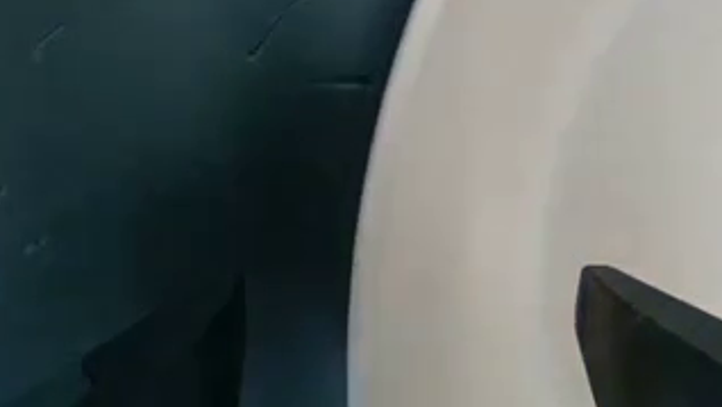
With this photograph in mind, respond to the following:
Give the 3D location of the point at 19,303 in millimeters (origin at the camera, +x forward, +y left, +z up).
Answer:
(105, 50, -15)

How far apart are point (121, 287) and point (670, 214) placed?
0.291ft

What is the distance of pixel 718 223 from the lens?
0.124m

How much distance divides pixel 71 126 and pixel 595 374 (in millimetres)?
81

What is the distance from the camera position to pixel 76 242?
106 millimetres

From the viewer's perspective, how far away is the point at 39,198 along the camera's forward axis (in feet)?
0.341

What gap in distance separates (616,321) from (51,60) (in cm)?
8.4

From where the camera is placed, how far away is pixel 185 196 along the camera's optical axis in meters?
0.108

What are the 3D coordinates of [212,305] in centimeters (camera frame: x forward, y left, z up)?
(8.8, 1.8, -1.2)

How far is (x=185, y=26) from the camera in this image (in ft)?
0.341

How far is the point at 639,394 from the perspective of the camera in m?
0.088

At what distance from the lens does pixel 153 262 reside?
10.8cm

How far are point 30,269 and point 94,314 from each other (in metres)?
0.011

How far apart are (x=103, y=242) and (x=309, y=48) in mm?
42

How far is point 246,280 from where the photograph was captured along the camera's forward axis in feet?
0.364

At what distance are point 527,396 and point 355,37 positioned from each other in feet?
0.202

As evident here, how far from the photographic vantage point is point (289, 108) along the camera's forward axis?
0.108 metres

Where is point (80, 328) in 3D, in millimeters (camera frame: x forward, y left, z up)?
(107, 42, -18)
